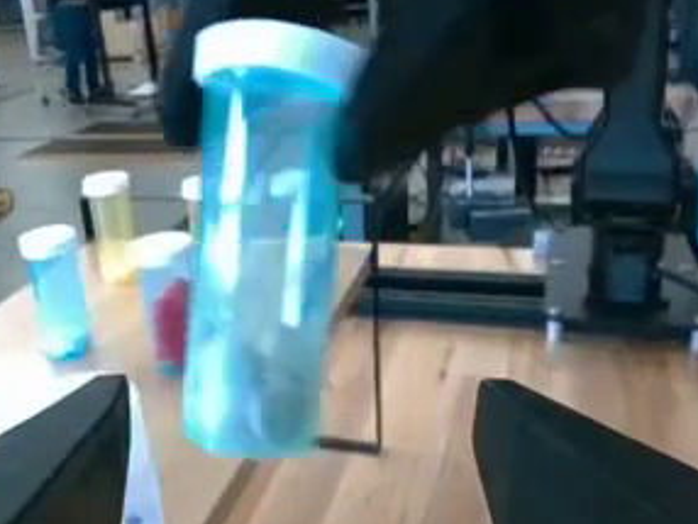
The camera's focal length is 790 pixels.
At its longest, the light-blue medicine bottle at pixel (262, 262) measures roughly 6.6 cm.
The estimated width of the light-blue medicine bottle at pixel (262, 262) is 2.2 cm.
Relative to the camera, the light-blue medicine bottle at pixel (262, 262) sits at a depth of 12.3 cm.
